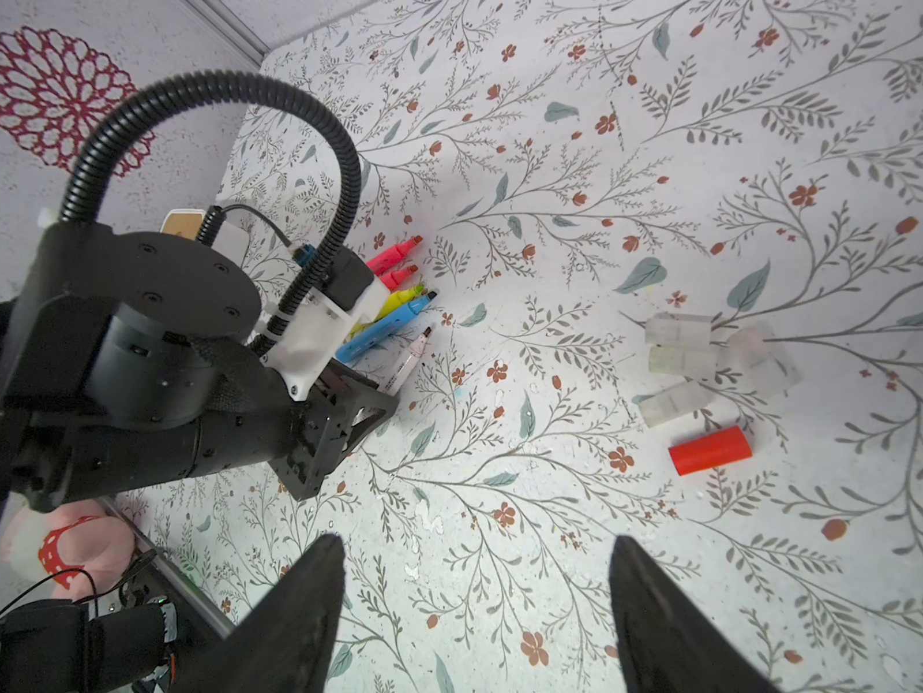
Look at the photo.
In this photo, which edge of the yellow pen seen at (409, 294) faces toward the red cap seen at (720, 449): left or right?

right

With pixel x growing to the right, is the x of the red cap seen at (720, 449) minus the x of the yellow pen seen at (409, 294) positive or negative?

positive

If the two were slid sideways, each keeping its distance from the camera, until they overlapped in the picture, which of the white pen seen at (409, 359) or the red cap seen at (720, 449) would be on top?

the red cap

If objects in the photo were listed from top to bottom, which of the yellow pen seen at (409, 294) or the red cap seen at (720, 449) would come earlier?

the yellow pen

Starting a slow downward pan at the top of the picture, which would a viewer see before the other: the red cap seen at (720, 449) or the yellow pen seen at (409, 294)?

the yellow pen

